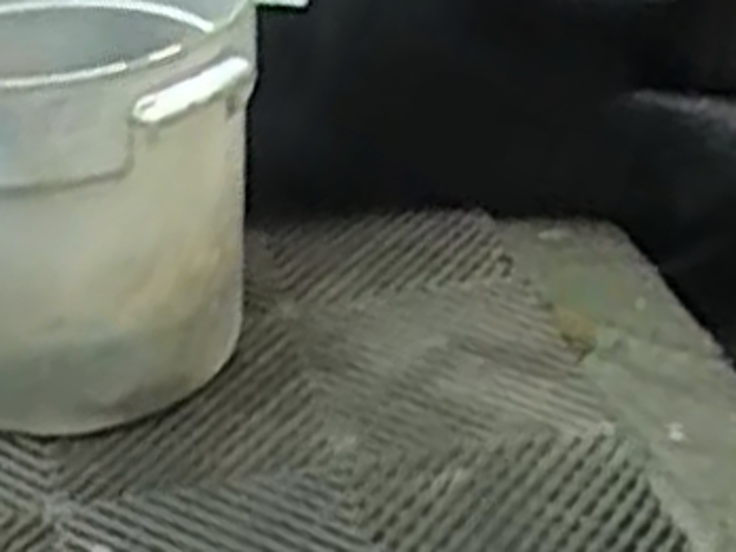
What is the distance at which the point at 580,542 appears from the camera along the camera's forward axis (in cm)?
107.6

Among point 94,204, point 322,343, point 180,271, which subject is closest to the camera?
point 94,204

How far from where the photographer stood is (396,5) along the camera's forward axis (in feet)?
4.31

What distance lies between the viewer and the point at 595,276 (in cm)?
134.3

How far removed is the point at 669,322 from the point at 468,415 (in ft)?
0.71

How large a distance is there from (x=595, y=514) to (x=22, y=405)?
1.337ft

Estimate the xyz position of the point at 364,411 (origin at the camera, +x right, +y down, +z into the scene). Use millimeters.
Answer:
(-3, 101, 1190)

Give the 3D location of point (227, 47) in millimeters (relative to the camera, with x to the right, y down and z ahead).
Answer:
(-93, -151, 1049)

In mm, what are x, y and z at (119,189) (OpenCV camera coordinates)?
(-160, -56, 1019)

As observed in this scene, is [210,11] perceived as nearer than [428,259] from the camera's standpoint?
Yes

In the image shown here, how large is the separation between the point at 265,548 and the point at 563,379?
28.0cm

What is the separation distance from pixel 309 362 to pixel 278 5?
29.6cm

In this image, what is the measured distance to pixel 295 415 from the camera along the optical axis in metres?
1.18

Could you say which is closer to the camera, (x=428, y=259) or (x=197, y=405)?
(x=197, y=405)

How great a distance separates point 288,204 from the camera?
1468 mm

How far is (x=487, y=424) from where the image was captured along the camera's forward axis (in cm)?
116.6

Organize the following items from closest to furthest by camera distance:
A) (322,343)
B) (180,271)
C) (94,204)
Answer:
(94,204) → (180,271) → (322,343)

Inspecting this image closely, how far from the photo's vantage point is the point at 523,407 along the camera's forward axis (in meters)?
1.19

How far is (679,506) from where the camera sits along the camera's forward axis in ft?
3.68

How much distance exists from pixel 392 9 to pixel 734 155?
32.6 cm

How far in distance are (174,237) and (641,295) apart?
422 millimetres

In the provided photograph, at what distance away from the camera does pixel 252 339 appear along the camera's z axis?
4.146ft

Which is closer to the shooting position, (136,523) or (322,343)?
(136,523)
